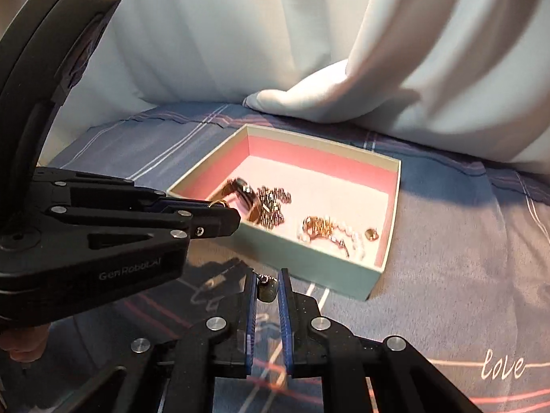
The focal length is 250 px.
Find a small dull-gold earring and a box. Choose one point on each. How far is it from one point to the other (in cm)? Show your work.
Small dull-gold earring: pixel (267, 291), depth ≈ 12.3 cm
Box: pixel (322, 141), depth ≈ 27.3 cm
Gap across the image ≈ 13.9 cm
Depth gap = 27.3 - 12.3 = 15.0 cm
Straight-line distance = √(gap across the image² + depth gap²) = √(13.9² + 15.0²) = 20.5 cm
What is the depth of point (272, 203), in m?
0.262
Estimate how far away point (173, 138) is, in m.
0.429
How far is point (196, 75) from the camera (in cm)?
45.9
